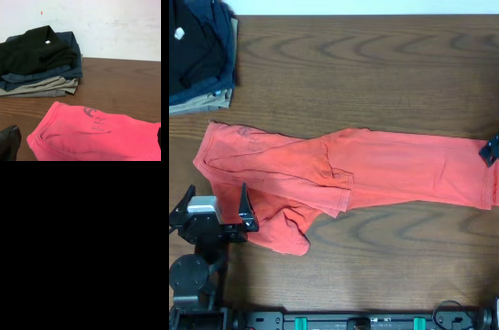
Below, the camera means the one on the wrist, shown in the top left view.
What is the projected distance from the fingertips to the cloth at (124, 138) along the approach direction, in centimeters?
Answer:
about 13.4 cm
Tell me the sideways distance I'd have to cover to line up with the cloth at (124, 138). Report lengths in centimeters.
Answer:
right by 6.9 cm
